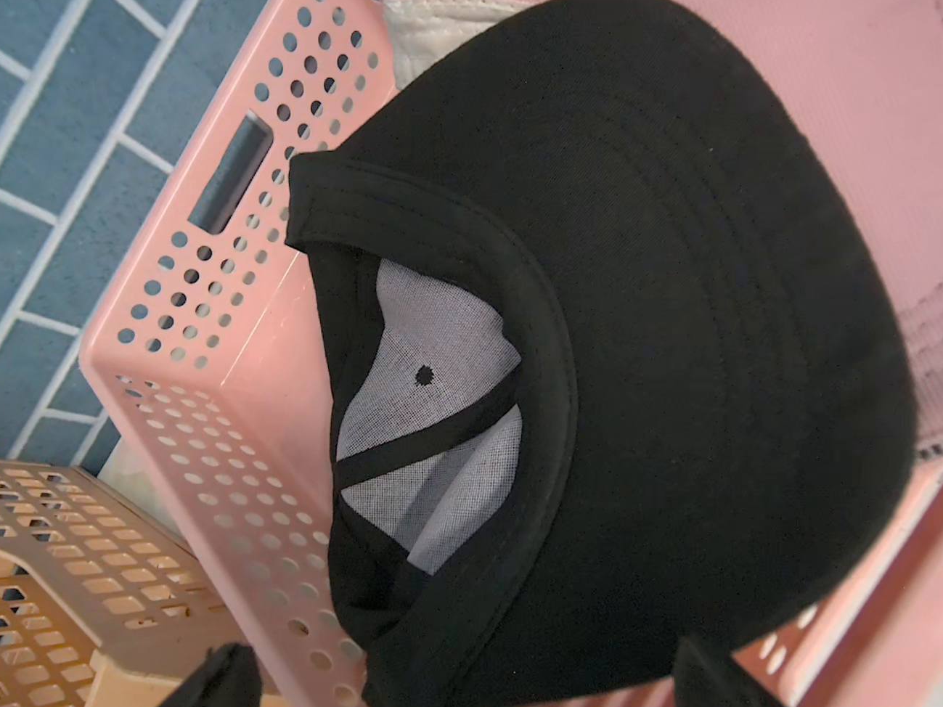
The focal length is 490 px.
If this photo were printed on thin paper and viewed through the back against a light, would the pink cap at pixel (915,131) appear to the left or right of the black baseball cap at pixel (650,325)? Left.
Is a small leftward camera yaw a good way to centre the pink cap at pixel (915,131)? No.
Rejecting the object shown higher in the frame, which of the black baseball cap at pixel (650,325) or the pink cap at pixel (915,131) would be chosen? The black baseball cap.
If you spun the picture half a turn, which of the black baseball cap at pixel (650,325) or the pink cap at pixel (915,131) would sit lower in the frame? The pink cap.
